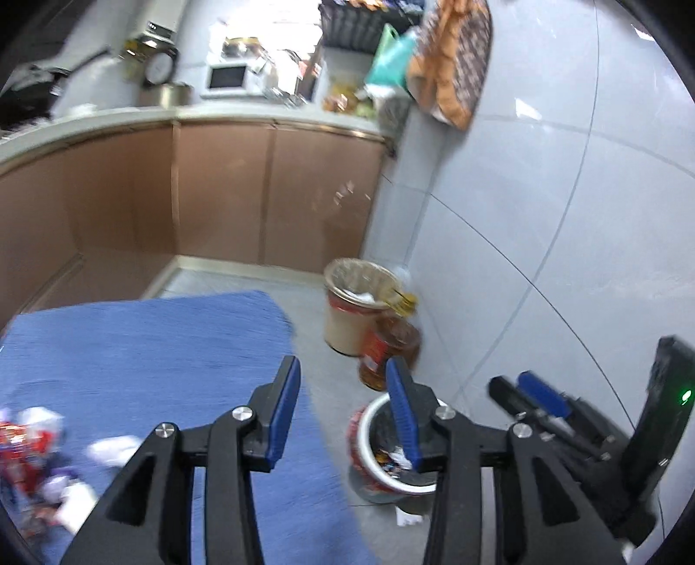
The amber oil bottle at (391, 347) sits 766 millimeters from the camera.
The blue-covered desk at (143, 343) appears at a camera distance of 289 millimeters.
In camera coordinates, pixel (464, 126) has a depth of 604 millimeters.
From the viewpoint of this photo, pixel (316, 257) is 1209 millimeters away.
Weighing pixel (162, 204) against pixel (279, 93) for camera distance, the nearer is pixel (162, 204).
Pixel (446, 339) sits 670 millimeters from the camera.
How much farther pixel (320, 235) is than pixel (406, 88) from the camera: 533 millimeters.
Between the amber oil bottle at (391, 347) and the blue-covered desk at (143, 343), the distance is 641 millimeters.
